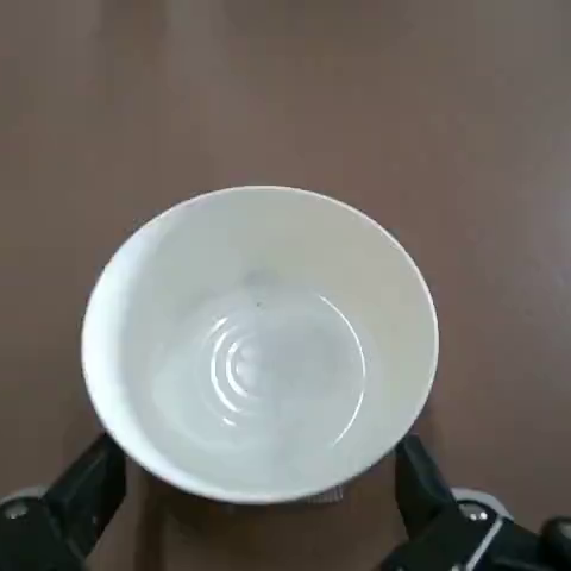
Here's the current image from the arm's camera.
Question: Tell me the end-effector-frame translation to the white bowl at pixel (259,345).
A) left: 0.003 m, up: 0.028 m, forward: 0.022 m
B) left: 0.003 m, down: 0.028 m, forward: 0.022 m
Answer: A

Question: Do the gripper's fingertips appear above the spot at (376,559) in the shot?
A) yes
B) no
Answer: A

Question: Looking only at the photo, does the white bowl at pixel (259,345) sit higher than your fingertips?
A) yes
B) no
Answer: A

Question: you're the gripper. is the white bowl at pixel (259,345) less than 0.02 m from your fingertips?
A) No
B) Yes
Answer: A

